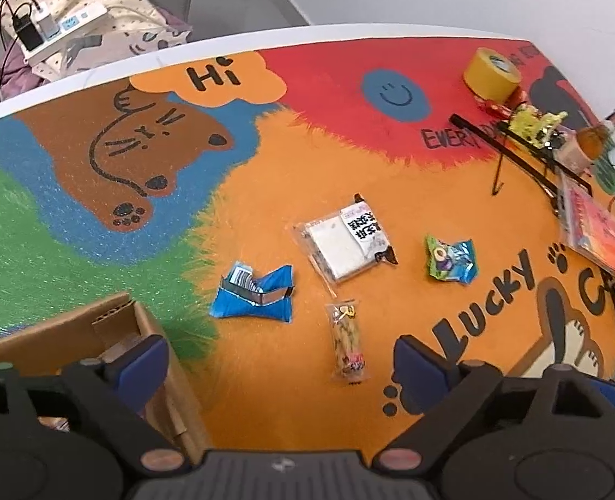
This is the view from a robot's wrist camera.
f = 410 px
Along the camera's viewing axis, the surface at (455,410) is 7.6 cm out.
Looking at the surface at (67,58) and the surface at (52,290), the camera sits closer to the surface at (52,290).
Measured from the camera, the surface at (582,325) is 40.2 cm away.
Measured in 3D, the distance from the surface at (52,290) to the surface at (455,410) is 29.3 cm.
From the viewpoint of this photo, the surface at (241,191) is 34.5 cm away.
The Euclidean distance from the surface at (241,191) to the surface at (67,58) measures 55.8 cm.
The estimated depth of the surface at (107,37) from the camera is 63.6 cm.
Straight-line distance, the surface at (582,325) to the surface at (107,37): 90.3 cm.
